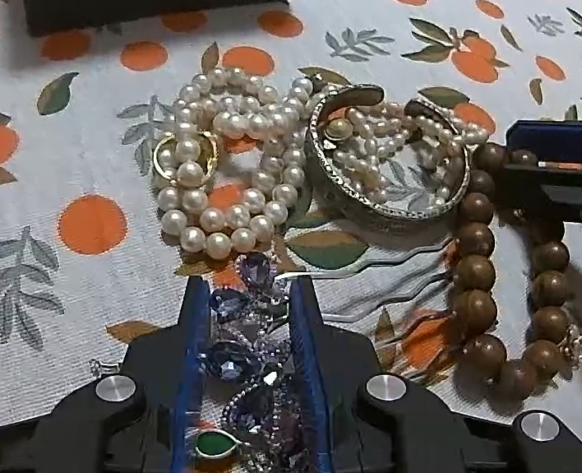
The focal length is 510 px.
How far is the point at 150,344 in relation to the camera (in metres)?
0.096

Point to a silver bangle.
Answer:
(384, 183)

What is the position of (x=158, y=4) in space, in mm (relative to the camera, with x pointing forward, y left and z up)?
(200, 58, 101)

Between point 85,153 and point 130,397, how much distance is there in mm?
107

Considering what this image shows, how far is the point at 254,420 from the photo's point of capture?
0.382 feet

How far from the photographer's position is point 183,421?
78 mm

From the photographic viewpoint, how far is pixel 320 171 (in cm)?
16.8

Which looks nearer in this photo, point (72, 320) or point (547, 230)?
point (72, 320)

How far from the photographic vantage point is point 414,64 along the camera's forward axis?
0.225 meters

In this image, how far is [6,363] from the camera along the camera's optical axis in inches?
4.63

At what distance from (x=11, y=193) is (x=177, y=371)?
9.6 centimetres

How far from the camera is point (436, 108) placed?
19.7 cm

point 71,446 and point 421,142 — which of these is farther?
point 421,142

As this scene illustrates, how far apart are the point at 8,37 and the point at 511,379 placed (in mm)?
230

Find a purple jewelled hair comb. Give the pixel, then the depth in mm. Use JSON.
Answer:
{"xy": [244, 359], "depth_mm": 121}

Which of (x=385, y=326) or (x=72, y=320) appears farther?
(x=385, y=326)

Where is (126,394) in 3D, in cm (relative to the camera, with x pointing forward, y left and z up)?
(7.8, 2.7, -2.7)

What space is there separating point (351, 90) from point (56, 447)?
156 millimetres

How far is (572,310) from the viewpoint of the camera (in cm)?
16.8
